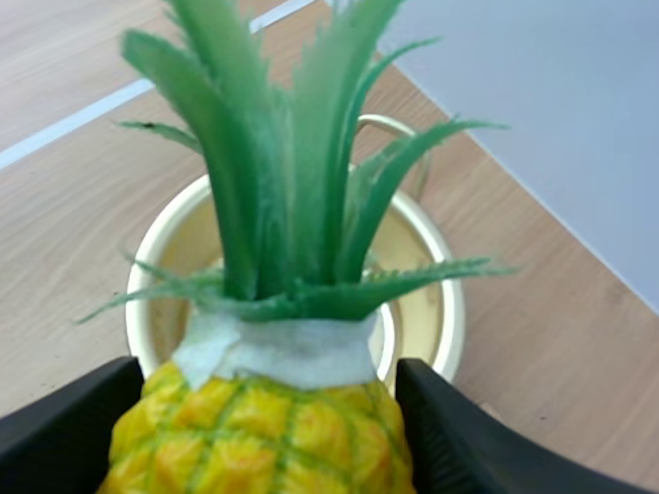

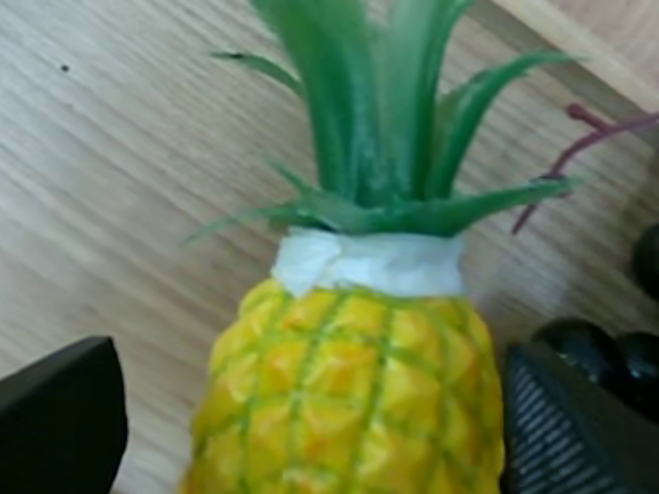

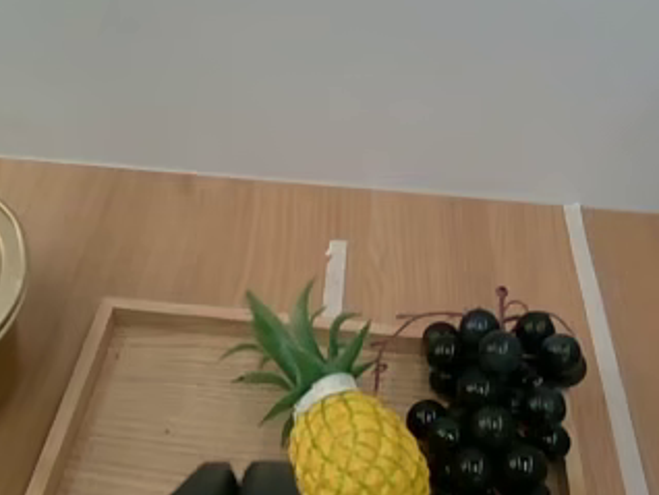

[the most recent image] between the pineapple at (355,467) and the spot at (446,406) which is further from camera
The spot at (446,406)

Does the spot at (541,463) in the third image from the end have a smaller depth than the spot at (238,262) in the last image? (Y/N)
Y

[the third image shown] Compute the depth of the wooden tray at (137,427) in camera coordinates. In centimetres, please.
41.1 centimeters

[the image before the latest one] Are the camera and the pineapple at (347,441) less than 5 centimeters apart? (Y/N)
N

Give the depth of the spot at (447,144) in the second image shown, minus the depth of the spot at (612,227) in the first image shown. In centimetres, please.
-21.5 centimeters

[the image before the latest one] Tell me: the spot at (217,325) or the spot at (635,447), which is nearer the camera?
The spot at (635,447)

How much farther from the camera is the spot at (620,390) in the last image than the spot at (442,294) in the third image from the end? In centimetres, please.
19.8 centimeters

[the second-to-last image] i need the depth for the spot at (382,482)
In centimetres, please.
10.9 centimeters

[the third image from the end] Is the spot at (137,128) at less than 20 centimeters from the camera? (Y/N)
N

